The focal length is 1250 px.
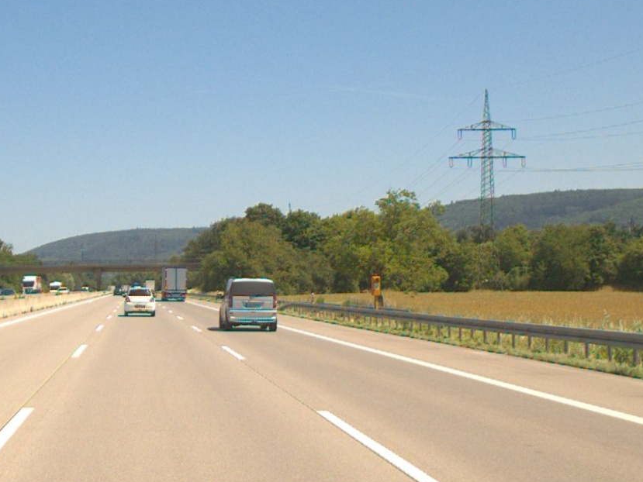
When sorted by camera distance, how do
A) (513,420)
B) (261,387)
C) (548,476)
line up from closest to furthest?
(548,476) → (513,420) → (261,387)

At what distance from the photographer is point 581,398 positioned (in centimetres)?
1837

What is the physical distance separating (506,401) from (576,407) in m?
1.23

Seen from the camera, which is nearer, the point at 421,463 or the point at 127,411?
the point at 421,463

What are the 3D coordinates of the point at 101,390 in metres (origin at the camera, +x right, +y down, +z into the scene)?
(-3.27, 2.12, 18.42)

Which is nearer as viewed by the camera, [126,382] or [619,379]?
[126,382]

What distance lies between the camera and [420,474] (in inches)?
411

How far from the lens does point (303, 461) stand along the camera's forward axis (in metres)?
11.1

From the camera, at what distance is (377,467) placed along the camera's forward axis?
10.8m

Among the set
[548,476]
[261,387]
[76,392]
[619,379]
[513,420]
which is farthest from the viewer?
[619,379]

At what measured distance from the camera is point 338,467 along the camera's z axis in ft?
35.3

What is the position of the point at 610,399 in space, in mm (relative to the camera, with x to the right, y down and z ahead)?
(4057, 2155, 18362)

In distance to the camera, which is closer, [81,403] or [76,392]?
[81,403]

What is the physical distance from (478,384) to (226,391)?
445 centimetres

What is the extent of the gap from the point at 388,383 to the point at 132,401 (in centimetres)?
528

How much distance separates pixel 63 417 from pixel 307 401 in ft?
12.7

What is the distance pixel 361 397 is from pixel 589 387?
4.52 m

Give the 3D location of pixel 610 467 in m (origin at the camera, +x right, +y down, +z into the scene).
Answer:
(2.49, 1.88, 11.23)

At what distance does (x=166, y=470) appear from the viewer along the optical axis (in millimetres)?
10242

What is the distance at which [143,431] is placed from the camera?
13173 mm

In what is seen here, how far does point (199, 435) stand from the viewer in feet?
42.2

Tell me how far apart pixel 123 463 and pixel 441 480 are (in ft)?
8.83

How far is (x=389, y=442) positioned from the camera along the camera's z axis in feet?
41.8
